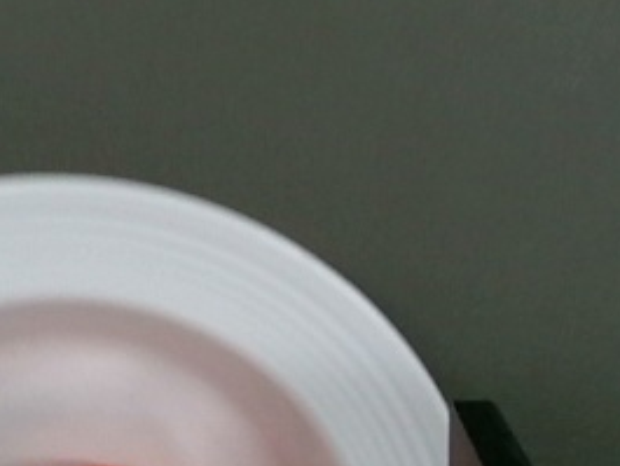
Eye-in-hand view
<question>I'd like the distance from the camera to pixel <31, 345>. [cm] Roughly is fine. Answer in JSON.</question>
<answer>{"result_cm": 24}</answer>
<question>Roughly how far is pixel <183, 204> from pixel <265, 432> in the actual scene? [cm] Roughly is fine. Answer in JSON.</question>
<answer>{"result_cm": 7}</answer>
<question>What's the range from the camera to the plate seen at <76, 230>? [cm] Roughly is fine. Answer in JSON.</question>
<answer>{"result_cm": 22}</answer>
